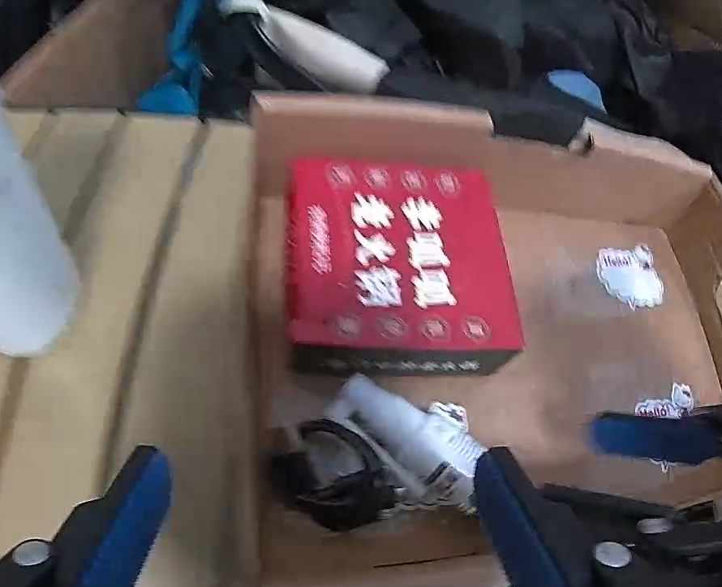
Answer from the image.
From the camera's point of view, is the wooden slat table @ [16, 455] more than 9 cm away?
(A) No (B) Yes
(B)
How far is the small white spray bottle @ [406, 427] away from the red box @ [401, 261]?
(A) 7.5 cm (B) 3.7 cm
(A)
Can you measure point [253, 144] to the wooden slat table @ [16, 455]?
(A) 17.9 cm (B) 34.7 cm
(A)
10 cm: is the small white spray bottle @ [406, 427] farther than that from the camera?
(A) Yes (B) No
(A)
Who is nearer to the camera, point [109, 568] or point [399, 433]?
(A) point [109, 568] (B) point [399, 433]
(A)
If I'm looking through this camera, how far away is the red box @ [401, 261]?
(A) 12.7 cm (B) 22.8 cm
(B)
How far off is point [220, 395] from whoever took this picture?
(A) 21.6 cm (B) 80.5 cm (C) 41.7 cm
(A)
